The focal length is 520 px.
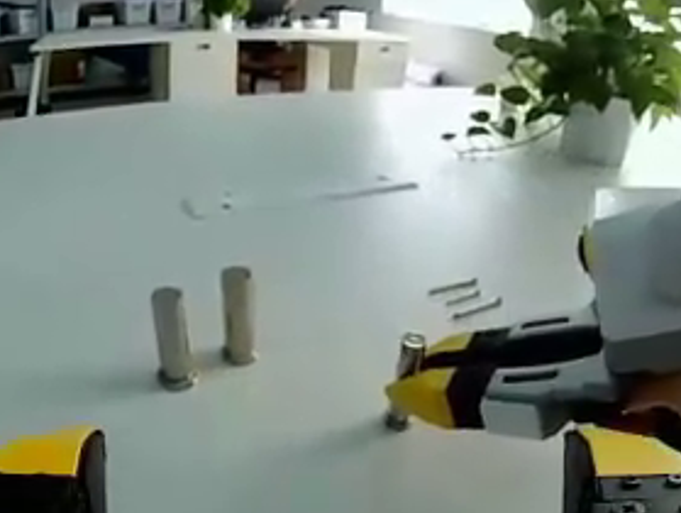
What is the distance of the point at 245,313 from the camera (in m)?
0.321

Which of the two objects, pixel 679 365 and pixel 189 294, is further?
pixel 189 294

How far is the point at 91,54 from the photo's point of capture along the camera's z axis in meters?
4.071

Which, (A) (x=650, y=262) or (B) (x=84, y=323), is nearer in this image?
(A) (x=650, y=262)

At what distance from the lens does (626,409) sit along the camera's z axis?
19.0cm

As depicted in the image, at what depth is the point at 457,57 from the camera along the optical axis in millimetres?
3532

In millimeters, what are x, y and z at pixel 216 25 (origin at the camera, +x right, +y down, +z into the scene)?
(-819, -1511, 3090)

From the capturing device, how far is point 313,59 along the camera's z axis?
11.271ft

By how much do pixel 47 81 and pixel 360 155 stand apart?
4.435 meters

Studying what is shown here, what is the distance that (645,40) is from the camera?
27.19 inches

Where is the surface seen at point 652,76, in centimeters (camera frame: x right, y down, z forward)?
(52.1, -28.3, 70.2)

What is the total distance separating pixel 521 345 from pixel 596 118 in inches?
28.20

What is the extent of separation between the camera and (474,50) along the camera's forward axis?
11.065 ft

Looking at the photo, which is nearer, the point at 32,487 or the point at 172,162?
the point at 32,487

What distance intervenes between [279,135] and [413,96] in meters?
0.547

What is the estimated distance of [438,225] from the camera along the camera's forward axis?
56.2cm

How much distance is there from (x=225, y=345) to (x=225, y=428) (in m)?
0.078

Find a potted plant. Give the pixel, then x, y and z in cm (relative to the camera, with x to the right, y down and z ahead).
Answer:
(596, 64), at (42.6, -30.5, 73.3)
